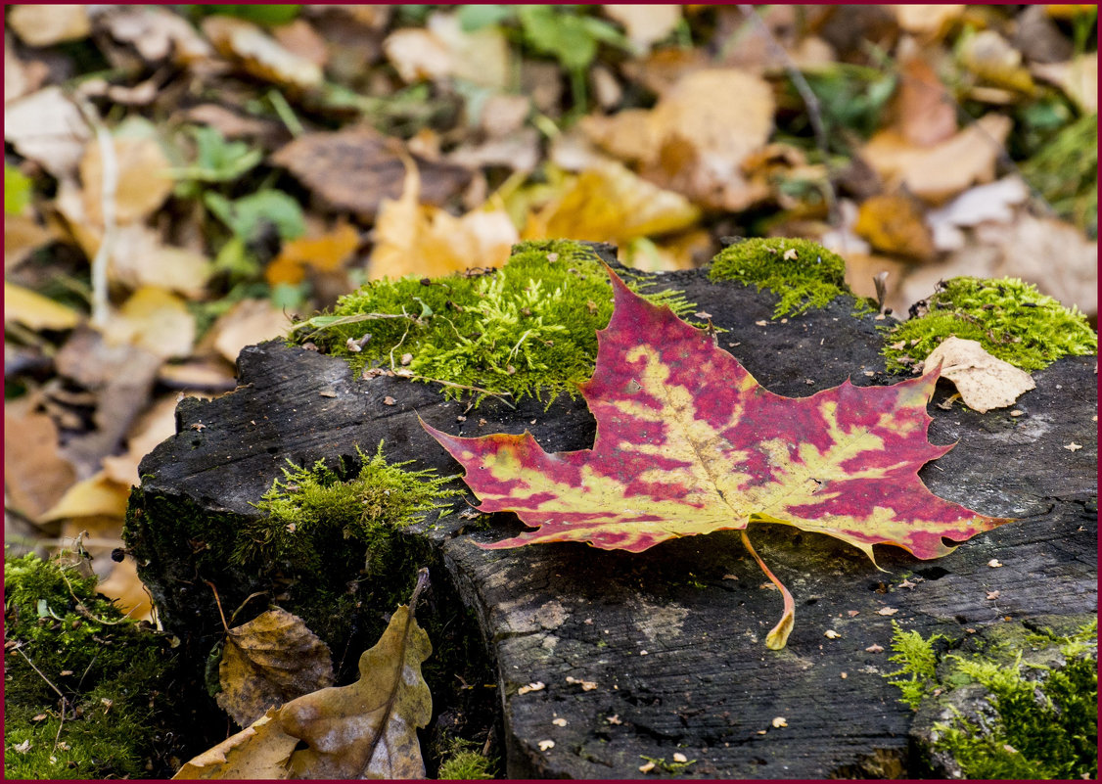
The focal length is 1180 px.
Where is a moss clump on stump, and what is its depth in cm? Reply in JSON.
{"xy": [483, 322], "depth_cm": 27.2}
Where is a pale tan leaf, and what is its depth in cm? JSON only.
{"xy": [696, 137], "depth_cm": 48.5}
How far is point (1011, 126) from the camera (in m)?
0.501
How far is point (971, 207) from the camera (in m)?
0.465
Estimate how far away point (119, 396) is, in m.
0.407
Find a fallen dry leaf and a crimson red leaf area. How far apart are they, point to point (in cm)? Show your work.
Fallen dry leaf: at (363, 170), depth: about 47.2 cm
Crimson red leaf area: at (717, 451), depth: about 23.4 cm
Offset across the image: about 14.8 cm
Depth offset = 47.2 - 23.4 = 23.8 cm
Straight-line distance = sqrt(offset across the image^2 + depth offset^2) = sqrt(14.8^2 + 23.8^2) = 28.0 cm
